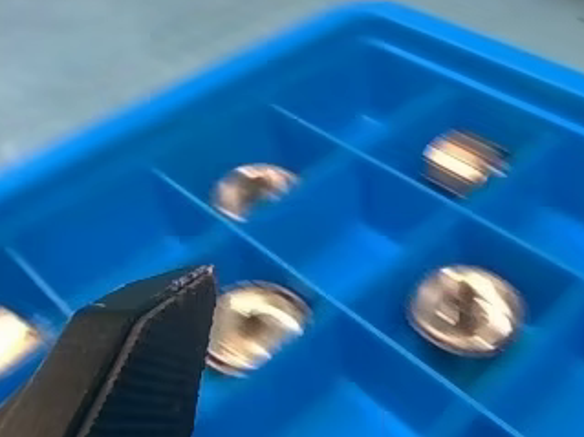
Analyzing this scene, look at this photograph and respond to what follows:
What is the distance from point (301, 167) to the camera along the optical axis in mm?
305

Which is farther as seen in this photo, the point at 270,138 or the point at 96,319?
the point at 270,138

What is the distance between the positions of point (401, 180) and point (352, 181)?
0.079 ft

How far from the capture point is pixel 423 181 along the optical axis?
0.958 feet

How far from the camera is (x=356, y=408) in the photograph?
235 mm

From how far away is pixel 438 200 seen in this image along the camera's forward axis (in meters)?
0.255

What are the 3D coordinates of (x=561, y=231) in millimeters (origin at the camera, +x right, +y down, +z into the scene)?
(103, 5, 268)

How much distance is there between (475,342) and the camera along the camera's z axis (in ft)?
0.746

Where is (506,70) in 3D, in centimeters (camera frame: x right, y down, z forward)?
(8.3, -5.8, 27.5)

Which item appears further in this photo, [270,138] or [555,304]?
[270,138]

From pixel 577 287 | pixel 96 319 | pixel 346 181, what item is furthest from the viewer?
pixel 346 181

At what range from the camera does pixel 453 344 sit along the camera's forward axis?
9.04 inches

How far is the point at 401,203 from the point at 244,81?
0.274ft

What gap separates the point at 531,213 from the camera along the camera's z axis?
27.0cm

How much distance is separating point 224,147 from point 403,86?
8.4 centimetres

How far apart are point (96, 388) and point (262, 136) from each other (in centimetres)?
24.0

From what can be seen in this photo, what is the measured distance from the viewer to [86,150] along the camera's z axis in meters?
0.271

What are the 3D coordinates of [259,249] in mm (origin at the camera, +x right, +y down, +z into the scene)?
(-11, 11, 251)

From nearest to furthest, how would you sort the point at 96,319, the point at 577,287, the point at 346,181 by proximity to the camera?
the point at 96,319
the point at 577,287
the point at 346,181

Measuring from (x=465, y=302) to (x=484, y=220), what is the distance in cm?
2.9

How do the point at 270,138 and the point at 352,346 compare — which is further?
the point at 270,138

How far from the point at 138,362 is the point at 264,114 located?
23.5cm

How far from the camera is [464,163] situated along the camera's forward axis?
0.275 meters
